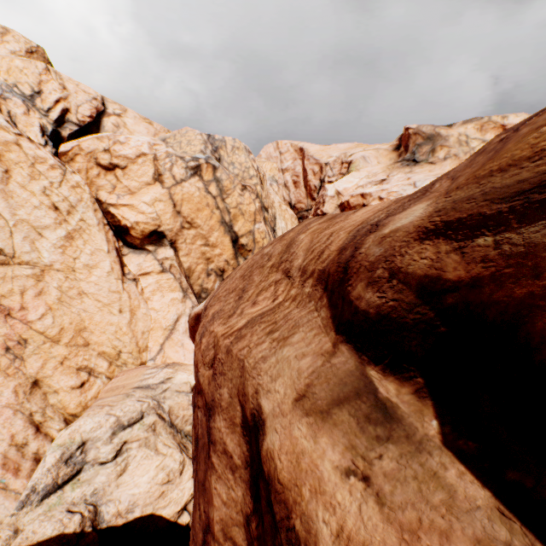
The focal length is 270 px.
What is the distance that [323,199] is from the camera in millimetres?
32906

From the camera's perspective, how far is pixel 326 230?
17.2 ft

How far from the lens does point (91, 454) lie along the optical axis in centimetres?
1167

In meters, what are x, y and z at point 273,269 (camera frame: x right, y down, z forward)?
(0.01, -0.08, 5.71)

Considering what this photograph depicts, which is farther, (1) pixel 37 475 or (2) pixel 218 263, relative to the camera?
(2) pixel 218 263

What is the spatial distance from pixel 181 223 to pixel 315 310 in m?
22.9

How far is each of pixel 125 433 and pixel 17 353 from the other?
275 inches

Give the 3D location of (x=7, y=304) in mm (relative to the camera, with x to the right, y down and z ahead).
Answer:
(-13613, 1595, 13984)

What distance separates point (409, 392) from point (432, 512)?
0.97 metres

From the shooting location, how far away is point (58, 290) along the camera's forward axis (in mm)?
16531

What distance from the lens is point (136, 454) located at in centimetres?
1252

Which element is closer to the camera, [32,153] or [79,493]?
[79,493]

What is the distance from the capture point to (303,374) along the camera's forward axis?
3.27 metres

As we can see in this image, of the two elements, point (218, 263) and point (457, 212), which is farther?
point (218, 263)

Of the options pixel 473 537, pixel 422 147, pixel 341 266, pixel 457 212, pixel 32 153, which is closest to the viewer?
pixel 473 537

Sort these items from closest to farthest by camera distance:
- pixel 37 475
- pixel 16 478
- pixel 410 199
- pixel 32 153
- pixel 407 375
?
pixel 407 375, pixel 410 199, pixel 37 475, pixel 16 478, pixel 32 153

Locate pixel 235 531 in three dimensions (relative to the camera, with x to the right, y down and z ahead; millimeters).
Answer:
(-541, 3676, 3889)

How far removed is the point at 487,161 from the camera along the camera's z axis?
330 centimetres

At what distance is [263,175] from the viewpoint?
116 feet

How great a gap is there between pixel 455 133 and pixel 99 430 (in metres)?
41.3

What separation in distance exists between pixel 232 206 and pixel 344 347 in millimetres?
26574

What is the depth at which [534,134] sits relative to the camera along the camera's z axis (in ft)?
8.25

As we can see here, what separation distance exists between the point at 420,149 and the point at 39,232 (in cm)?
3748
